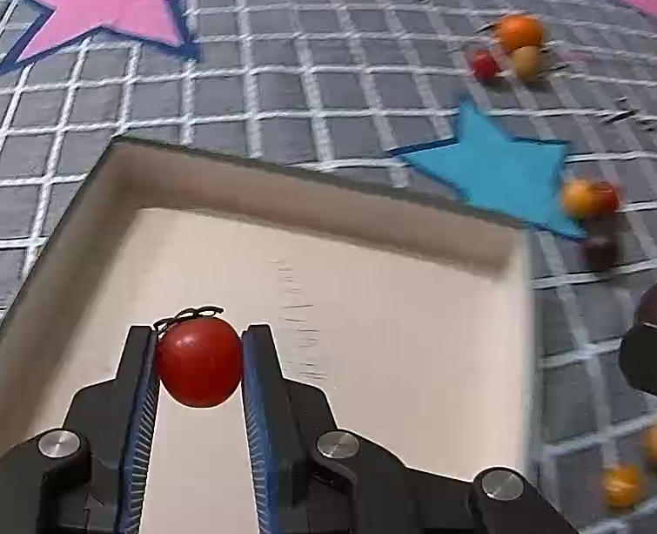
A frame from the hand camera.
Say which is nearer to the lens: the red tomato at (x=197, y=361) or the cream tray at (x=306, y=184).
The red tomato
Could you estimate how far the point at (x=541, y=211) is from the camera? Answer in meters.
0.298 m
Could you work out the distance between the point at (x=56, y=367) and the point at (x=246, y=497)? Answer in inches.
3.9 in
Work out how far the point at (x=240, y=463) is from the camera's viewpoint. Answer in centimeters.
20.1 cm
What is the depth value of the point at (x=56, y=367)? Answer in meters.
0.208 m
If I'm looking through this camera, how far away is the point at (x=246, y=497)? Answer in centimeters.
19.4 cm
